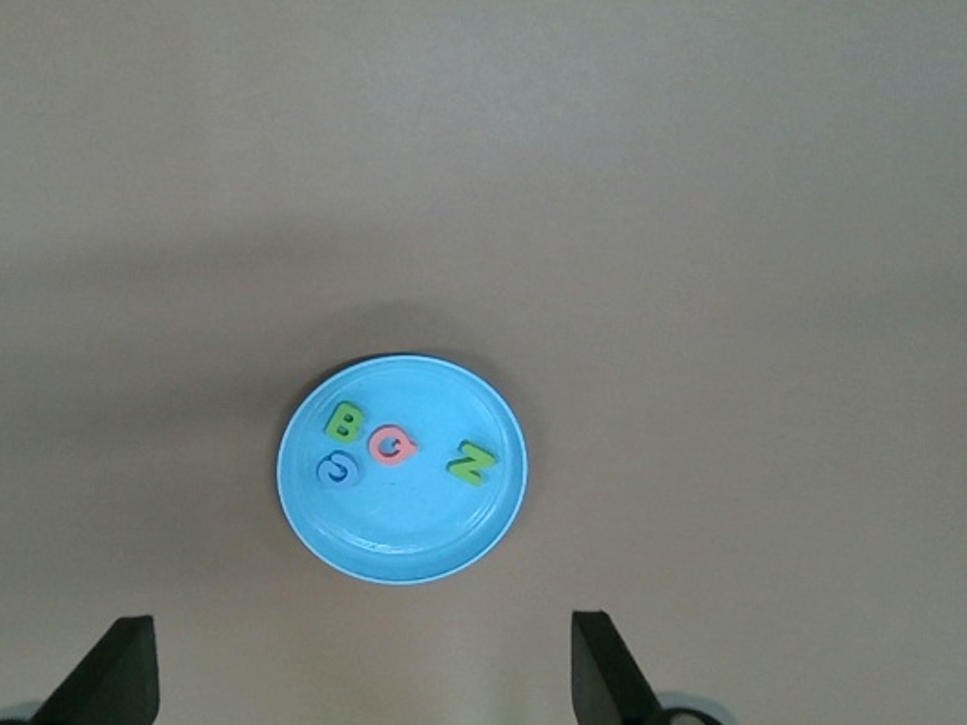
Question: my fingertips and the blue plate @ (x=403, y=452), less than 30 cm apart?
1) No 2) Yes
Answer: 1) No

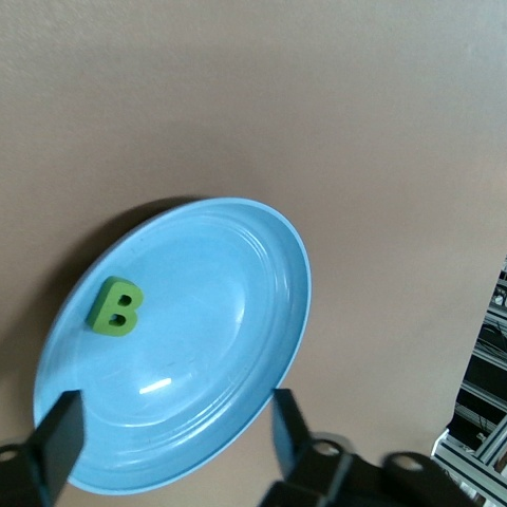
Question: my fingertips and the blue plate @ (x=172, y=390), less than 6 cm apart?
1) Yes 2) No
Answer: 2) No

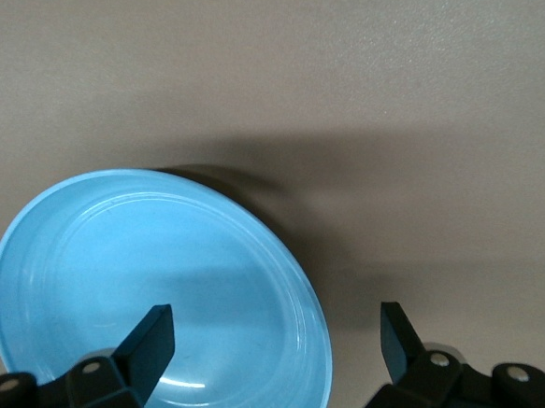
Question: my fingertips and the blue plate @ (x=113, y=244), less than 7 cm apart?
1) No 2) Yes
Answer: 1) No

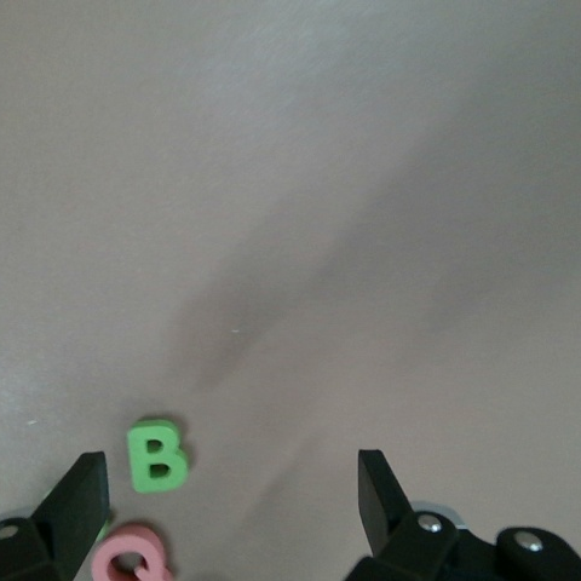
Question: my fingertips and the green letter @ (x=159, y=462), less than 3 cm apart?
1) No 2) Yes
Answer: 1) No

